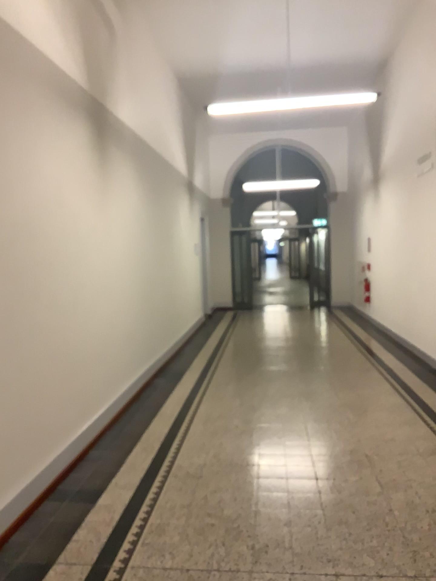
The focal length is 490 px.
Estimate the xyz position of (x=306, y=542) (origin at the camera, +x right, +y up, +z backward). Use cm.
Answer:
(47, -136, -257)

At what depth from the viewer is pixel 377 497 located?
301 centimetres

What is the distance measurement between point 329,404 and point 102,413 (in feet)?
7.10

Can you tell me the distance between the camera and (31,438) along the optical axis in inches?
120

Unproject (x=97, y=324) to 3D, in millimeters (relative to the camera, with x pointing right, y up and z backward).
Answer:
(-1058, -358, -4312)

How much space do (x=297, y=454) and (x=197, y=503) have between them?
984 mm

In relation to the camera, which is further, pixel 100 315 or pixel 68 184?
pixel 100 315

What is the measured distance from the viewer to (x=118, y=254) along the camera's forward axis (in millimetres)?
4934

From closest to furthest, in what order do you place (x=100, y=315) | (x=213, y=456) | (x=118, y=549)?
(x=118, y=549) → (x=213, y=456) → (x=100, y=315)

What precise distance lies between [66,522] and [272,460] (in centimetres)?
148

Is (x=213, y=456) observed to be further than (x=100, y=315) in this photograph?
No

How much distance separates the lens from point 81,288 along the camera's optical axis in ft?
12.9

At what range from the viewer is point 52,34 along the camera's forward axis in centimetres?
358

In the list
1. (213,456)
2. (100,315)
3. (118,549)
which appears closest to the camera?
(118,549)

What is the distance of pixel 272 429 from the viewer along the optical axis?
4188 mm

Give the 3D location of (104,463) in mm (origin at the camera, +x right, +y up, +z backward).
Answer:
(-832, -1322, -3596)

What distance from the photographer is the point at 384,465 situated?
344 cm

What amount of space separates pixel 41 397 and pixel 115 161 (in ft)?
8.54

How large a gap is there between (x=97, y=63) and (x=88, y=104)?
526 millimetres

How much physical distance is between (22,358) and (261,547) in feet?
5.73

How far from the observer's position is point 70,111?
3.84 metres

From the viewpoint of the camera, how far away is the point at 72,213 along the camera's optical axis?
381 centimetres
